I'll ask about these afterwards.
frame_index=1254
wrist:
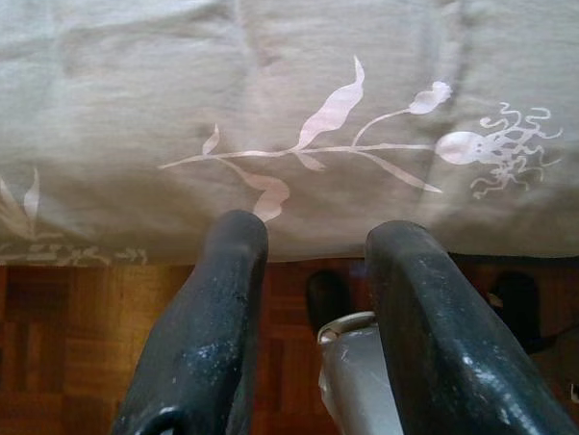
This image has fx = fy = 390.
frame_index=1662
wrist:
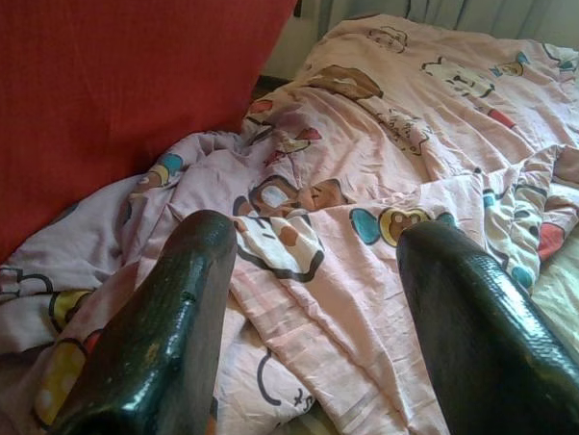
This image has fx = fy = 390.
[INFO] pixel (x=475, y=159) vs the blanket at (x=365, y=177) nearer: The blanket at (x=365, y=177).
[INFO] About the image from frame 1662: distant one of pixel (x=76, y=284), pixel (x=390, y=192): Pixel (x=390, y=192).
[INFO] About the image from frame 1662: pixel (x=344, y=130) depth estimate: 73.6 cm.
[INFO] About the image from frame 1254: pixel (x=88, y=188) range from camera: 27.0 cm.
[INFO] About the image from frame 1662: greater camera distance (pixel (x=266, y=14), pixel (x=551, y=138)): Pixel (x=551, y=138).
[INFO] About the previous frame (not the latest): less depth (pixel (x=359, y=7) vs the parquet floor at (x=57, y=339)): Pixel (x=359, y=7).
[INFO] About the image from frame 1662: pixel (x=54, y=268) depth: 37.1 cm.
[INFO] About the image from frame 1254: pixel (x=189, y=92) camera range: 25.6 cm.
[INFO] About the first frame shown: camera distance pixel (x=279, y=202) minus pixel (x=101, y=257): -5.4 cm.
